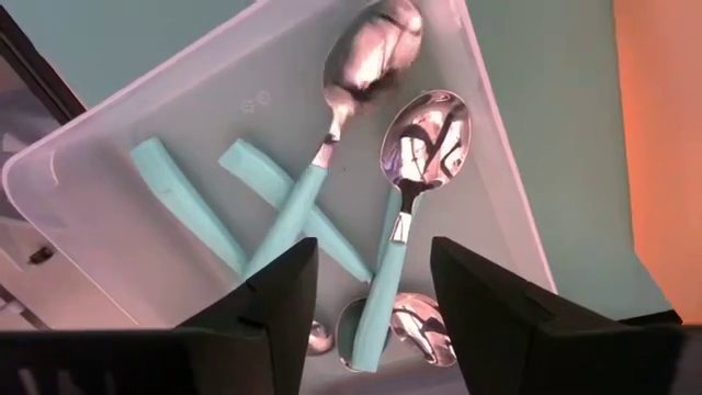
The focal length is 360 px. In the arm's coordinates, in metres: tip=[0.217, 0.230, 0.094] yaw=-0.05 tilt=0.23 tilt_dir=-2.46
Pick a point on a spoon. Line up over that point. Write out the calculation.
Spoon: pixel (428, 136)
Spot straight below the gripper: (396, 166)
Gap right in the picture ≈ 0.013 m
Gap up in the picture ≈ 0.016 m
Picture right, in the arm's axes = (cos(yaw), sin(yaw)) = (cos(-0.05), sin(-0.05)) = (0.999, -0.050)
Picture up, in the arm's axes = (-sin(yaw), cos(yaw)) = (0.050, 0.999)
Move = gap right × picture right + gap up × picture up = 0.013 × (0.999, -0.050) + 0.016 × (0.050, 0.999) = (0.014, 0.015) m
New position = tip + move = (0.217, 0.230) + (0.014, 0.015) = (0.231, 0.245) m
Distance to move = √(0.014² + 0.015²) = 0.021 m
Already lined up (within 0.02 m)? 0.021 ≥ 0.02, so no
